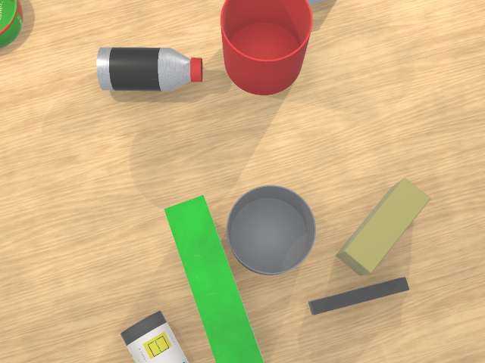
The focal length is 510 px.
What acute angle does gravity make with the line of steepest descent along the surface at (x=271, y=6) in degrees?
0

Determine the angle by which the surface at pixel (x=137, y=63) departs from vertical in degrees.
79

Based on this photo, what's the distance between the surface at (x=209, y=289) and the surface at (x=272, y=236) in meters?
0.171

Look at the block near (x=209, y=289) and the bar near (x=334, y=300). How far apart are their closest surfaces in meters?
0.071

